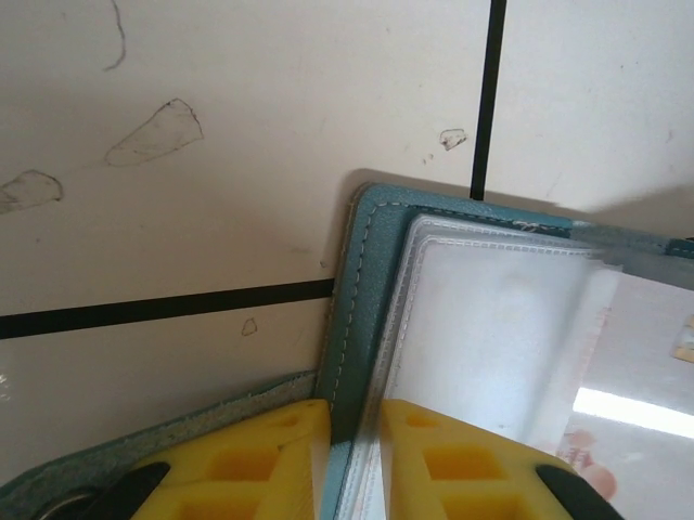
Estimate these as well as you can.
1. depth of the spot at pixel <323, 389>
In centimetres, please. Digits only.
9
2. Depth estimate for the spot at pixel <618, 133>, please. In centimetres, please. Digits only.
11
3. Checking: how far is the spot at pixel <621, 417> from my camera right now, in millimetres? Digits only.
136
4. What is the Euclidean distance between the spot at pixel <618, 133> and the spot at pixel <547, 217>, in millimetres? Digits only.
32
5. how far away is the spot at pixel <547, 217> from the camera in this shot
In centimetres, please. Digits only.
10
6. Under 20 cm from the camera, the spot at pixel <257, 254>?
Yes
